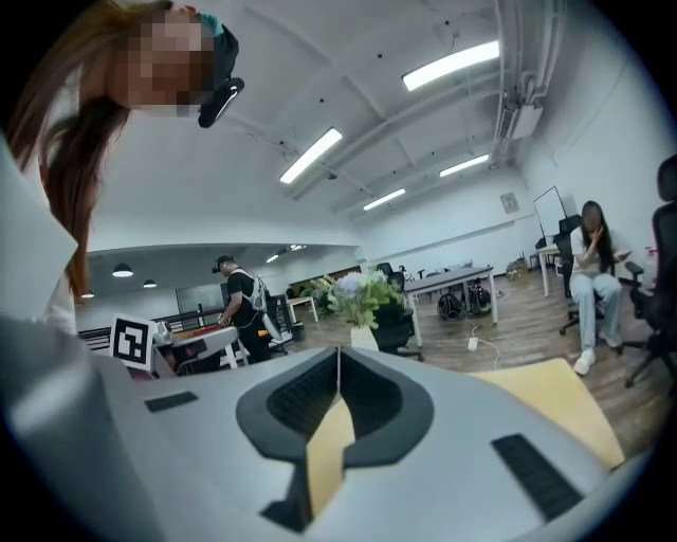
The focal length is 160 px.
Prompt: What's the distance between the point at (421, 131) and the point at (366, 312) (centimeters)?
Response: My estimate is 370.2 centimeters.

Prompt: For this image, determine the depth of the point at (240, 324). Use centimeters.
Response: I'd estimate 160.4 centimeters.

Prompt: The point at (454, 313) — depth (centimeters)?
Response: Estimated at 223.6 centimeters.

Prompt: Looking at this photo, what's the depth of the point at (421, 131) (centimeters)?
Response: 230.8 centimeters or so.

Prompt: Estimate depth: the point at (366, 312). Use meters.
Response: The point at (366, 312) sits about 0.376 meters away.

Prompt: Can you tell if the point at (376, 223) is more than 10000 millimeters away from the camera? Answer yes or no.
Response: No

